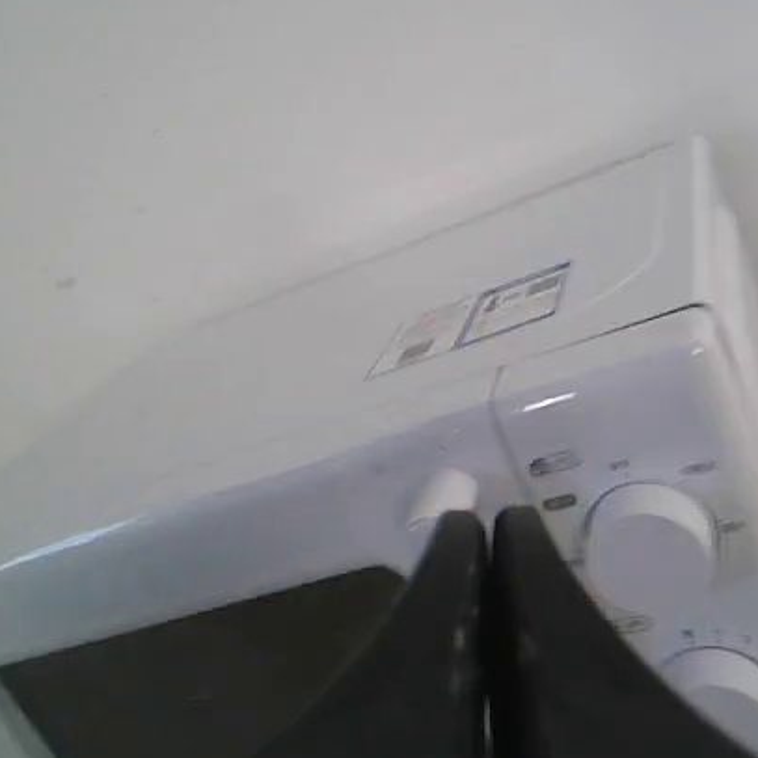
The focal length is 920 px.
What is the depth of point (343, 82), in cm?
63.8
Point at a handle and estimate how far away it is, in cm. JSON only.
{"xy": [444, 492], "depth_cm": 32.9}
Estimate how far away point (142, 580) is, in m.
0.392
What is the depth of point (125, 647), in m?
0.421
